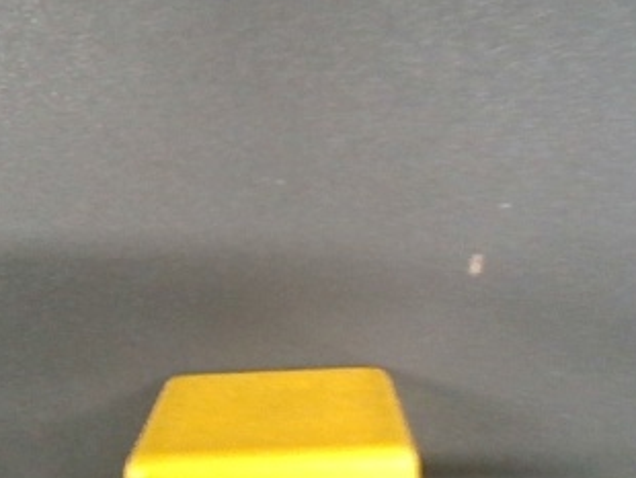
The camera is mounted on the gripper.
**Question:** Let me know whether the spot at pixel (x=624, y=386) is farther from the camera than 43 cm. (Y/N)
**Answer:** N.

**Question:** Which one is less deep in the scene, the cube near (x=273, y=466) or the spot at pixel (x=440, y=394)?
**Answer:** cube near (x=273, y=466)

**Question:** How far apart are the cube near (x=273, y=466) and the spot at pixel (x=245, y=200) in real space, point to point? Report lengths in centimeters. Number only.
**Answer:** 6.6

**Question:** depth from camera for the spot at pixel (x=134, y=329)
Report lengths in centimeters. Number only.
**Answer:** 17.7

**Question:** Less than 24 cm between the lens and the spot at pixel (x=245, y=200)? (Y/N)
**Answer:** Y.

